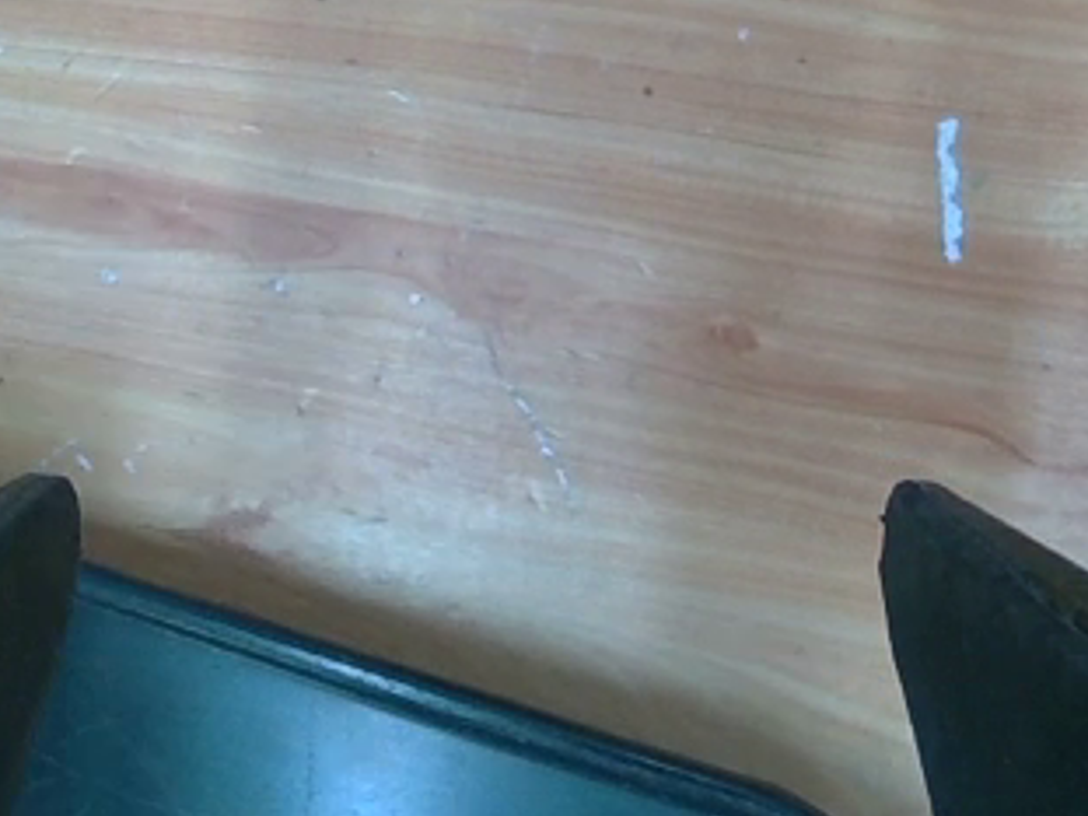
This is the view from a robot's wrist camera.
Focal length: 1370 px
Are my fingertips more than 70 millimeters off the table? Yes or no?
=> Yes
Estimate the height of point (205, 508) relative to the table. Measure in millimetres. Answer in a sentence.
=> It's 0 millimeters up.
